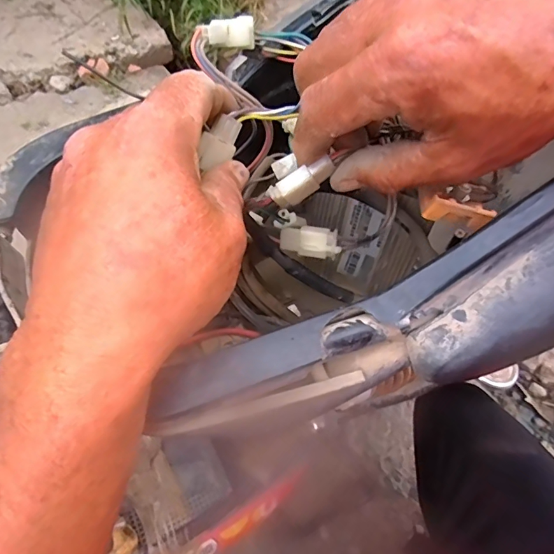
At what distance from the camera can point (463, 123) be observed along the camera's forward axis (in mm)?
168

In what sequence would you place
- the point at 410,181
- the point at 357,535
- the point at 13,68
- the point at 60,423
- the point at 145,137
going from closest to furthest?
the point at 60,423, the point at 145,137, the point at 410,181, the point at 357,535, the point at 13,68

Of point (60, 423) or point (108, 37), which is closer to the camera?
point (60, 423)

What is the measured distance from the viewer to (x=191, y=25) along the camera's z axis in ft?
4.82

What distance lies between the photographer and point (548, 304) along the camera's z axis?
0.649ft

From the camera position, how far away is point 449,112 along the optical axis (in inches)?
6.52

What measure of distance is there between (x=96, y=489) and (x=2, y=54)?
1.59m

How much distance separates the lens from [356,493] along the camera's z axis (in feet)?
2.51

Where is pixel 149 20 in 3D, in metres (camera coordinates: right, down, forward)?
(-0.425, -0.857, 1.447)

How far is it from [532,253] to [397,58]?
0.11m

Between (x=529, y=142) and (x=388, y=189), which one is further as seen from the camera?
(x=388, y=189)

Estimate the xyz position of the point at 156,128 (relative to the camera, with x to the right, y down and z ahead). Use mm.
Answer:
(-45, -55, 160)

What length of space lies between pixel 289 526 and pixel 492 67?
77.4 cm

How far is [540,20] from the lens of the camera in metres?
0.15

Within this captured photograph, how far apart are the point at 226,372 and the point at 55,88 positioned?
1420mm

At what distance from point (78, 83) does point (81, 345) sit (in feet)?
4.73

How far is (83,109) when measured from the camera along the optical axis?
1.26 metres

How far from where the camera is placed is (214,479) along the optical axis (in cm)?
44.2

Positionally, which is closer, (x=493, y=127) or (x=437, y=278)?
(x=493, y=127)

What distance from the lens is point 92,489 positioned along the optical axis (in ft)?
0.47

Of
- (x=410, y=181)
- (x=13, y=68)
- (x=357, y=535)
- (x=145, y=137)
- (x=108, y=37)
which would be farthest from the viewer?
(x=108, y=37)

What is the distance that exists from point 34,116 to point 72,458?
4.355 ft

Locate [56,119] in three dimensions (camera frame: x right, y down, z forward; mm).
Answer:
(-621, -445, 1221)
